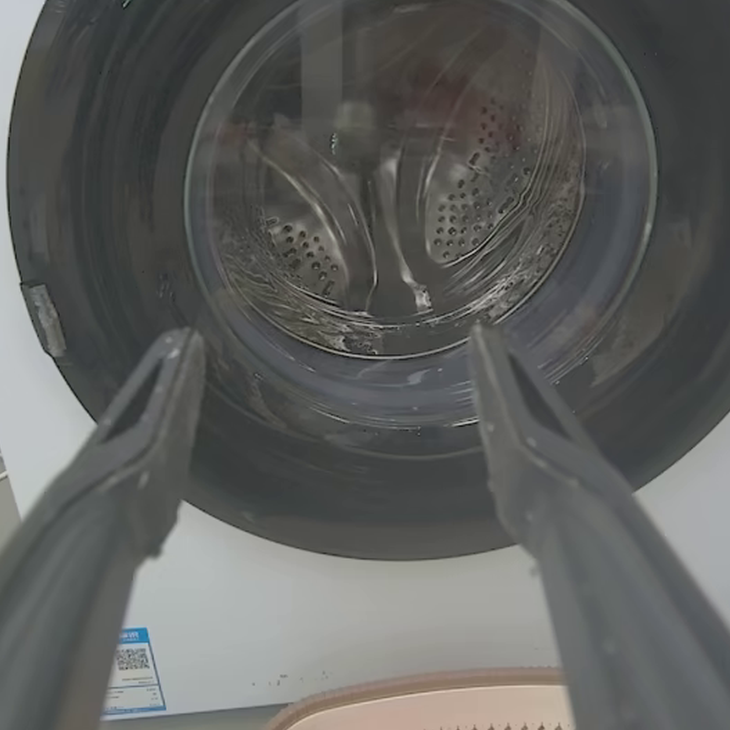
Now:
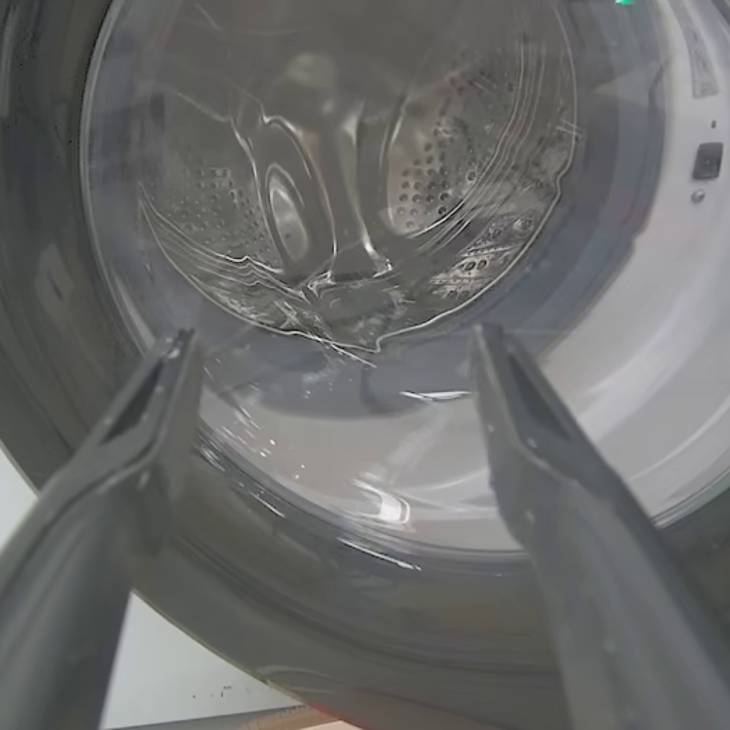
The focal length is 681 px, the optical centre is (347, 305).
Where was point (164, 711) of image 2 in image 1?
[224, 698]
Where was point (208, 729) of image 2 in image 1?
[267, 710]
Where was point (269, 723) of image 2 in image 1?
[321, 698]
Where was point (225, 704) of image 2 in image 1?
[282, 692]
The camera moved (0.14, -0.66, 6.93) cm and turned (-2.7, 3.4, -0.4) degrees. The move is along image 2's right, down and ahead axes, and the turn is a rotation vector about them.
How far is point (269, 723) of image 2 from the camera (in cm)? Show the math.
Same point in image 1: (321, 698)
Lens distortion: small
Corrected for the turn = (321, 698) rotated by (2.7, -3.4, 0.4) degrees = (279, 657)
Disparity in y = 657 - 723 = -66 px
Pixels from centre = 657 - 305 = 352 px
Depth = (focal length * move down - pixels from centre * move ahead) / disparity = (681 * (-0.66) - 352 * 6.93) / (-66) = (-449.46 - 2439.36) / (-66) = -2888.82 / (-66) = 43.8 cm
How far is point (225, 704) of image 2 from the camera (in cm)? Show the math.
Same point in image 1: (282, 692)
Lens distortion: small
Corrected for the turn = (282, 692) rotated by (2.7, -3.4, 0.4) degrees = (241, 653)
Disparity in y = 653 - 704 = -51 px
Pixels from centre = 653 - 305 = 348 px
Depth = (focal length * move down - pixels from centre * move ahead) / disparity = (681 * (-0.66) - 348 * 6.93) / (-51) = (-449.46 - 2411.64) / (-51) = -2861.1 / (-51) = 56.1 cm
